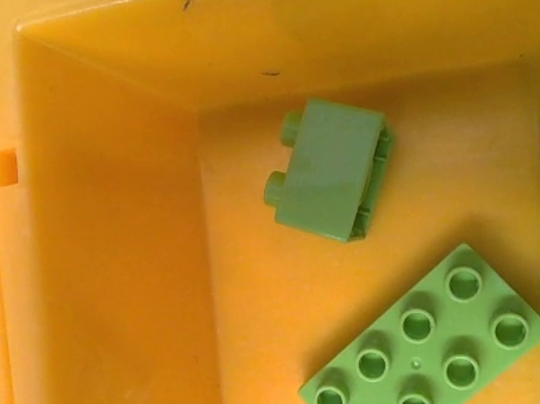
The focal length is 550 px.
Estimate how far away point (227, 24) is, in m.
0.107
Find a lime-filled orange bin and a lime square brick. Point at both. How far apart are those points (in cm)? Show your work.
Lime-filled orange bin: pixel (526, 48), depth ≈ 13.2 cm
Lime square brick: pixel (461, 327), depth ≈ 14.3 cm
Difference across the image ≈ 7.1 cm
Depth difference = 14.3 - 13.2 = 1.1 cm
Total distance = √(difference across the image² + depth difference²) = √(7.1² + 1.1²) = 7.2 cm
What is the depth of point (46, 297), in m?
0.106
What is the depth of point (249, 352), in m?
0.171
